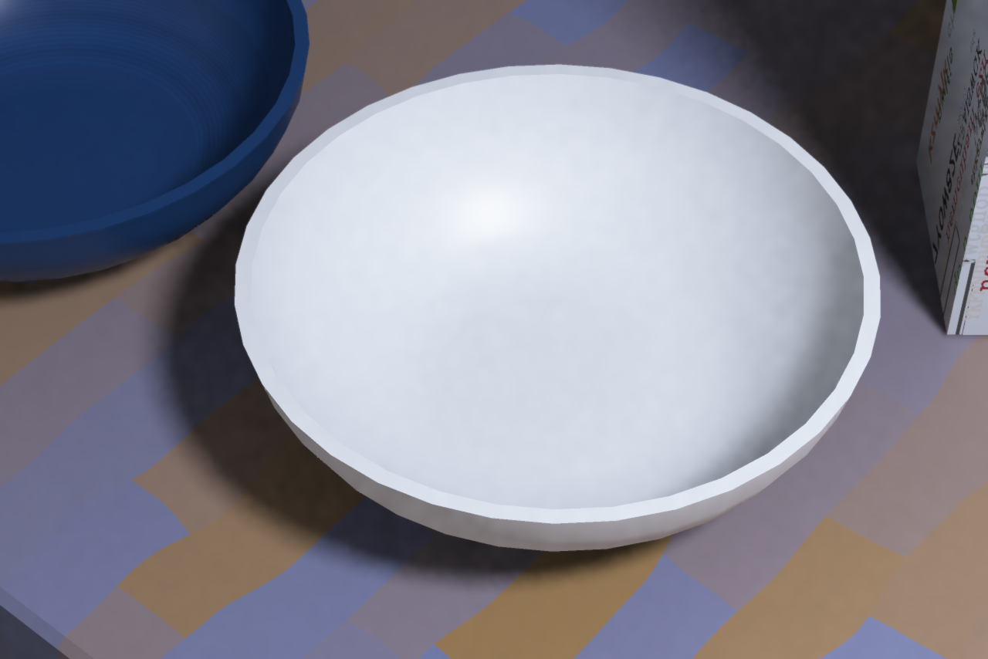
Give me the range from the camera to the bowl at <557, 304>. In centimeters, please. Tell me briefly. It's 43.7 cm away.
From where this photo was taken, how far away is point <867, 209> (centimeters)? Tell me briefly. 46.2 cm.
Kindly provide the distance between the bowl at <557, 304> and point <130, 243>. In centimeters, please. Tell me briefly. Best guess: 8.6 cm.
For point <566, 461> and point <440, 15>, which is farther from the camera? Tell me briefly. Farther: point <440, 15>
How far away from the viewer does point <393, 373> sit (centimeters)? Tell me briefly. I'd estimate 42.4 cm.
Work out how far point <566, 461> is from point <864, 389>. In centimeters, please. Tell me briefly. That's roughly 6.4 cm.
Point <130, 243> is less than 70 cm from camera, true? Yes
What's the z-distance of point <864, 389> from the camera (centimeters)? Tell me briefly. It's 42.6 cm away.
